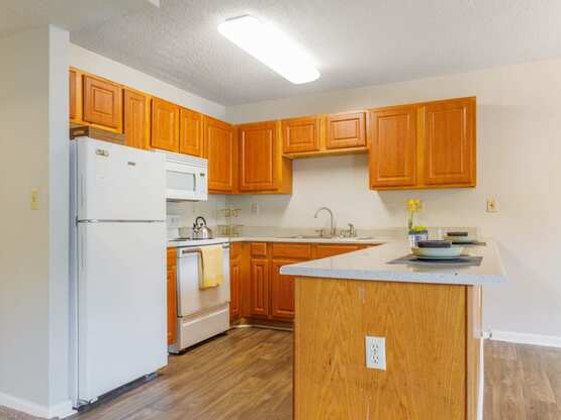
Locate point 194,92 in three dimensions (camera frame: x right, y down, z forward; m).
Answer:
(-0.88, -1.20, 4.38)

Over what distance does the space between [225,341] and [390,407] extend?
245cm

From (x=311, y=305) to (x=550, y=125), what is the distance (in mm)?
3175

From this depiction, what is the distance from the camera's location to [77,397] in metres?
2.35

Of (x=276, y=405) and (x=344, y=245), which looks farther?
(x=344, y=245)

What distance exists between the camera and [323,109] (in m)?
4.49

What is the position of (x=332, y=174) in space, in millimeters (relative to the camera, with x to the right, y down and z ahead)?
(529, -370, 4489)

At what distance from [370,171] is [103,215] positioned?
245 centimetres

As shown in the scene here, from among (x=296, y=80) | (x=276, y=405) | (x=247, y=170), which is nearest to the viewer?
(x=276, y=405)

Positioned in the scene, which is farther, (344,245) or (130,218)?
(344,245)

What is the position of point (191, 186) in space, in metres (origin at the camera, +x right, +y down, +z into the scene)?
(-0.80, -0.21, 3.85)

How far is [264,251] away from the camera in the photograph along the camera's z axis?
415 centimetres

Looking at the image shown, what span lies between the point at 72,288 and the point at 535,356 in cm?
330

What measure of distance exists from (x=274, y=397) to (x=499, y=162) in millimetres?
2777

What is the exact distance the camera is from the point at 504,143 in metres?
3.82

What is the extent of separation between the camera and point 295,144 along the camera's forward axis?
4.30 meters

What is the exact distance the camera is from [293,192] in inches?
184

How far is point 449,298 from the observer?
1362mm

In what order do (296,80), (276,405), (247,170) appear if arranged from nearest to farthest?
(276,405), (296,80), (247,170)

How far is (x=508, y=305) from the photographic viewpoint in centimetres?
377

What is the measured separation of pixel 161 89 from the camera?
3999 millimetres

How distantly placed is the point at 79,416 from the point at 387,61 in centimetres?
332

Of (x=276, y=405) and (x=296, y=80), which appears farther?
(x=296, y=80)
